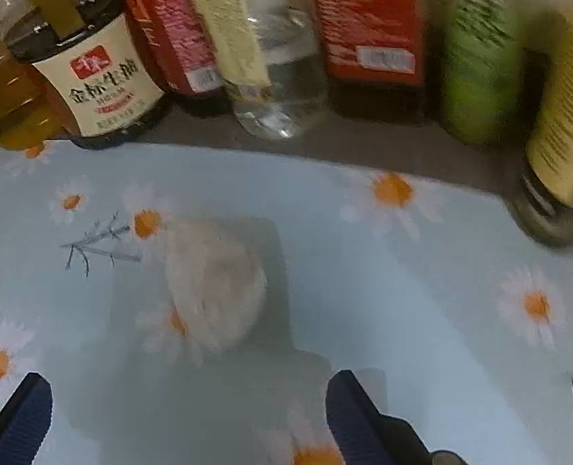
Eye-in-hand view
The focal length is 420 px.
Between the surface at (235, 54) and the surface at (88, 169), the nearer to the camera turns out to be the surface at (235, 54).
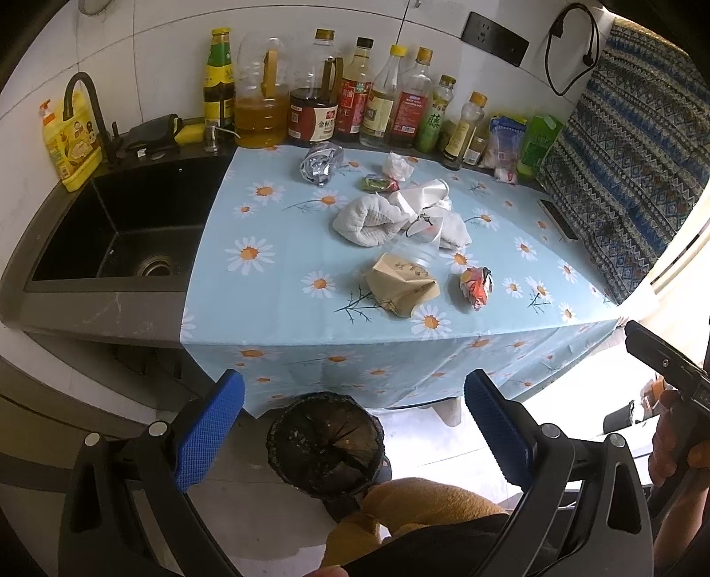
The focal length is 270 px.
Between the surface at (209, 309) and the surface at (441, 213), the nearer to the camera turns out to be the surface at (209, 309).
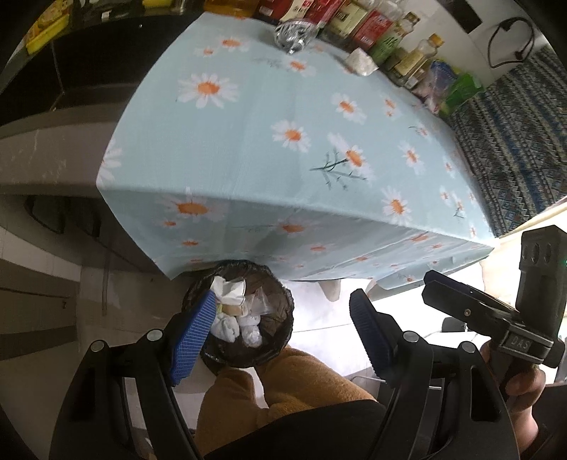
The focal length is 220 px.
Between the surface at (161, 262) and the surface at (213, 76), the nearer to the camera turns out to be the surface at (213, 76).
